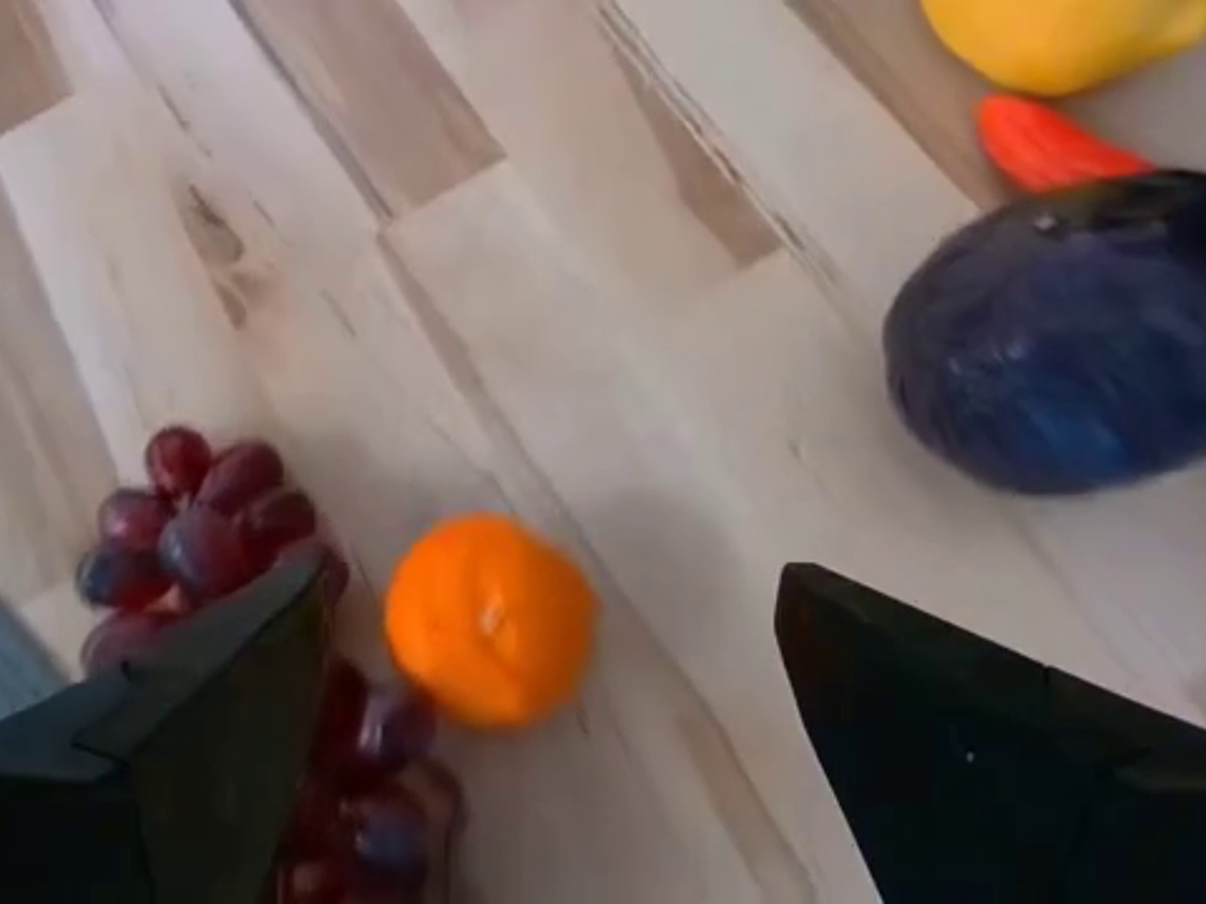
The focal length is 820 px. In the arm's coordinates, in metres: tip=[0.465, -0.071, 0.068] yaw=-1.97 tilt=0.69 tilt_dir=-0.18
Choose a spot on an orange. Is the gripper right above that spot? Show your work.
Orange: pixel (488, 598)
Going straight down, the gripper lands at: (600, 644)
Gap right in the picture ≈ -0.021 m
Gap up in the picture ≈ 0.008 m
Picture right, in the arm's axes = (cos(yaw), sin(yaw)) = (cos(-1.97), sin(-1.97)) = (-0.389, -0.921)
Picture up, in the arm's axes = (-sin(yaw), cos(yaw)) = (0.921, -0.389)
Move = gap right · picture right + gap up · picture up = -0.021 · (-0.389, -0.921) + 0.008 · (0.921, -0.389) = (0.016, 0.016) m
Target = tip + move = (0.465, -0.071) + (0.016, 0.016) = (0.481, -0.055) m
Distance to move = √(0.016² + 0.016²) = 0.023 m
Lined up (within 0.02 m)? 0.023 ≥ 0.02, so no
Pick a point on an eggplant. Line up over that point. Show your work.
Eggplant: pixel (1091, 322)
Going straight down, the gripper lands at: (600, 644)
Gap right in the picture ≈ 0.084 m
Gap up in the picture ≈ 0.047 m
Picture right, in the arm's axes = (cos(yaw), sin(yaw)) = (cos(-1.97), sin(-1.97)) = (-0.389, -0.921)
Picture up, in the arm's axes = (-sin(yaw), cos(yaw)) = (0.921, -0.389)
Move = gap right · picture right + gap up · picture up = 0.084 · (-0.389, -0.921) + 0.047 · (0.921, -0.389) = (0.011, -0.096) m
Target = tip + move = (0.465, -0.071) + (0.011, -0.096) = (0.476, -0.167) m
Distance to move = √(0.011² + (-0.096)²) = 0.097 m
Already lined up (within 0.02 m)? 0.097 ≥ 0.02, so no
